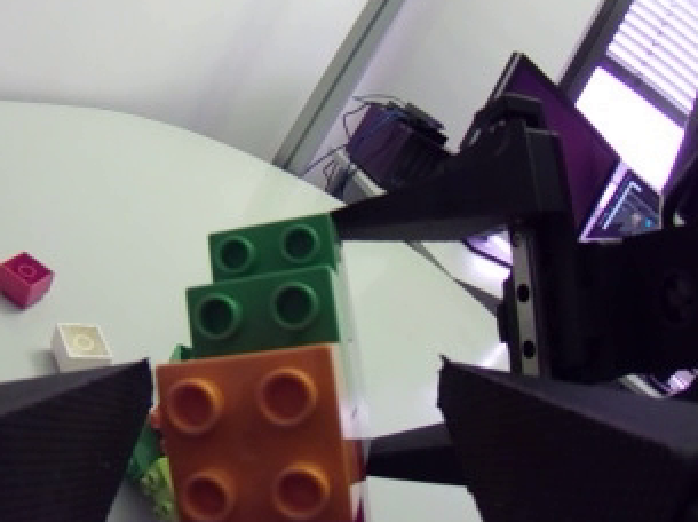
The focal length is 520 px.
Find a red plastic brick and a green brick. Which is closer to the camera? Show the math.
Red plastic brick: pixel (24, 278), depth ≈ 34.1 cm
Green brick: pixel (294, 243), depth ≈ 12.4 cm
Depths: 12.4 < 34.1
Answer: green brick
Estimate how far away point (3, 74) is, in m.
0.624
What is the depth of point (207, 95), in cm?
107.4
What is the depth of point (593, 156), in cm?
143.4
